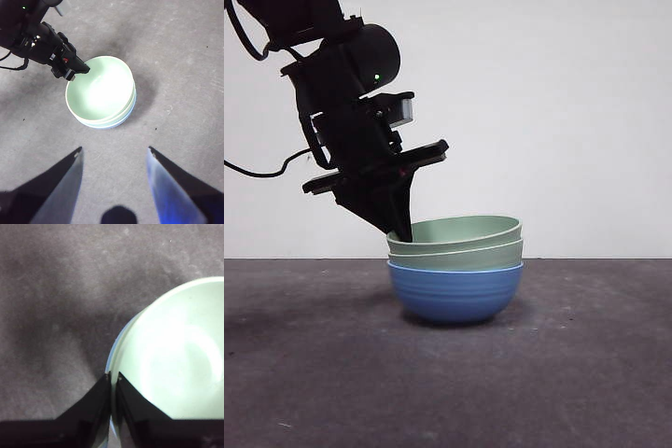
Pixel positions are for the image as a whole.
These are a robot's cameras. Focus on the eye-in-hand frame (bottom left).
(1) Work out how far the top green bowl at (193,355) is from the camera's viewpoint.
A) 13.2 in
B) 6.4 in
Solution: B
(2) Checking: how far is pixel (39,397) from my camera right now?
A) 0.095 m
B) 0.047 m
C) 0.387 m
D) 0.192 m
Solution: D
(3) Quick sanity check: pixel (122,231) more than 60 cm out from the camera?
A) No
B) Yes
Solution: A
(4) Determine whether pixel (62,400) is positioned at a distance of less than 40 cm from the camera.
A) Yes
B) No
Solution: A
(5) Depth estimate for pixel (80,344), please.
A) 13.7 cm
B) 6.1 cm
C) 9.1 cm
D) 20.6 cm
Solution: D
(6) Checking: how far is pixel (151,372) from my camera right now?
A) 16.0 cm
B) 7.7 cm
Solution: A
